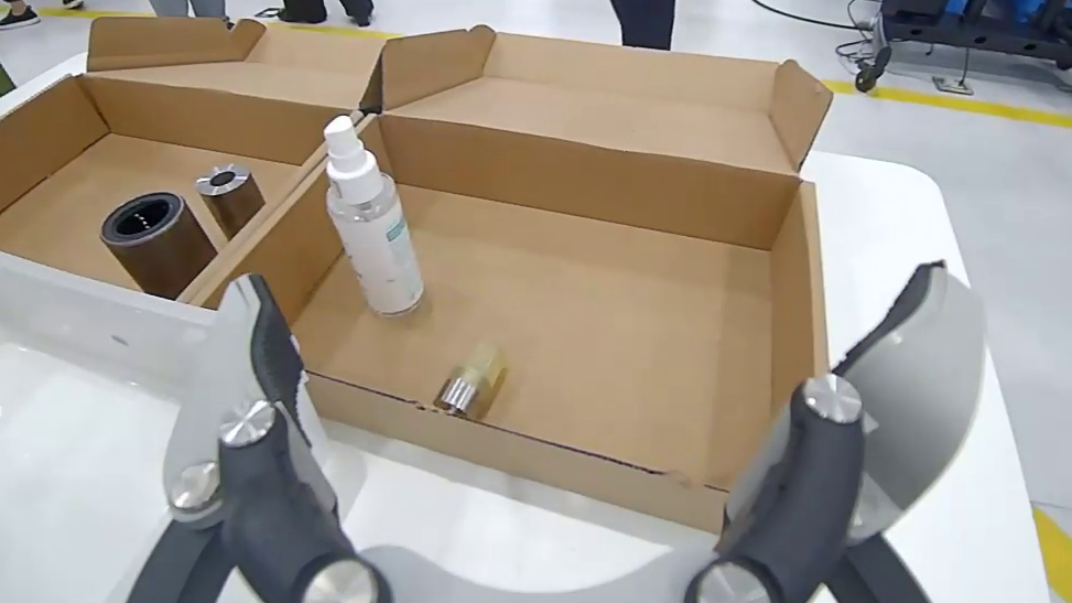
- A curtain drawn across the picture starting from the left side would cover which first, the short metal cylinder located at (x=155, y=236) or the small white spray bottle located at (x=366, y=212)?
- the short metal cylinder
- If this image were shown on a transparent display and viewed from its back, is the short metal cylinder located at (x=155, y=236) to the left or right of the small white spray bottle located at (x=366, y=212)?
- right
